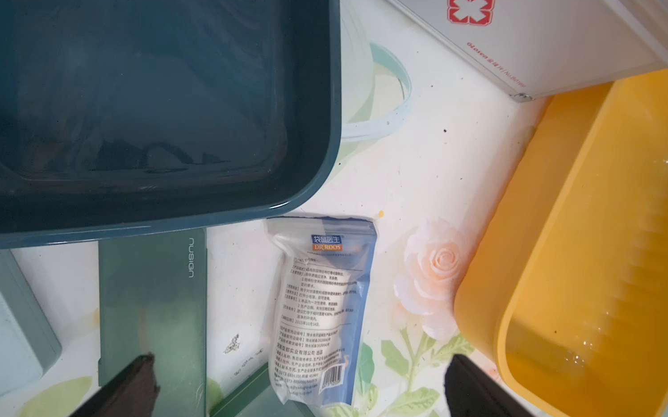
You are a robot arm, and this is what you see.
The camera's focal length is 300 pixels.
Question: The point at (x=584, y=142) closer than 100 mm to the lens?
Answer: no

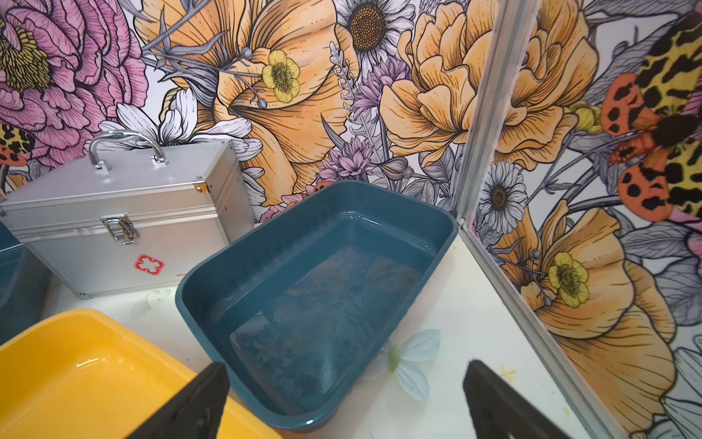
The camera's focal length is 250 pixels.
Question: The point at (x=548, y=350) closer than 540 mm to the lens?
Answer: yes

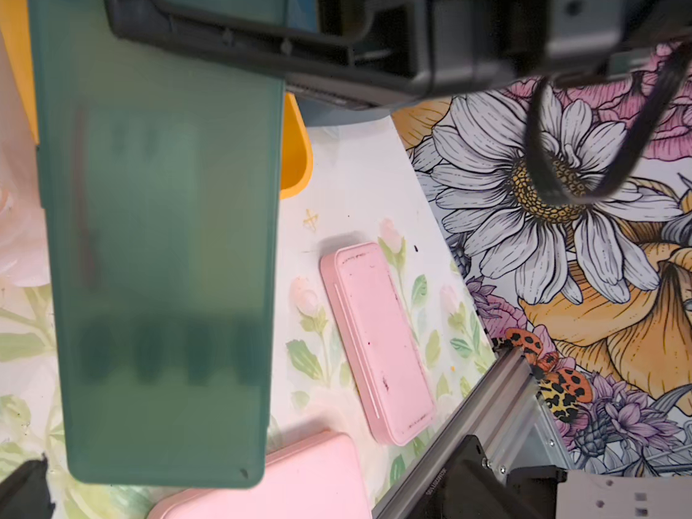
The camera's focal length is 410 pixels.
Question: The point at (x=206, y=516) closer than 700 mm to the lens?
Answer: yes

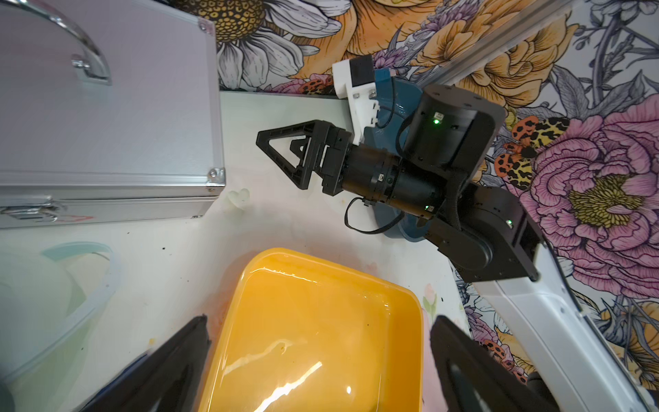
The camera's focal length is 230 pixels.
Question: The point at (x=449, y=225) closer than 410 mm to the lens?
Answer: yes

